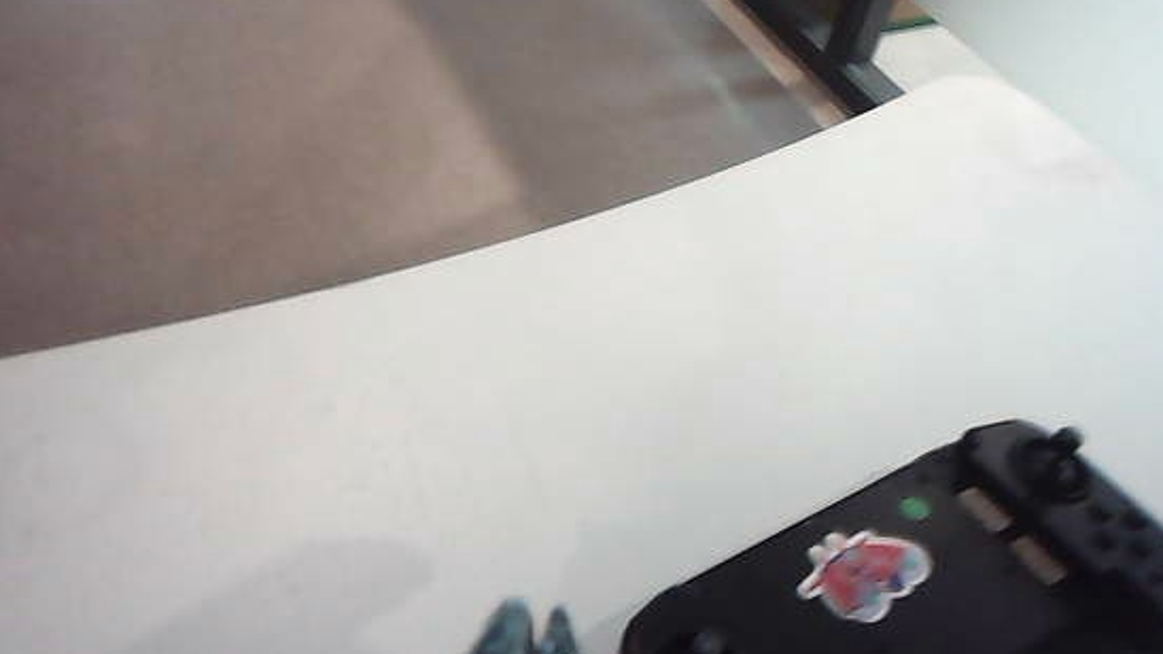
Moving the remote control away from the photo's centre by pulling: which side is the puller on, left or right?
right
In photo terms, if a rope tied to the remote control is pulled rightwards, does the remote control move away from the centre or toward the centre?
away from the centre
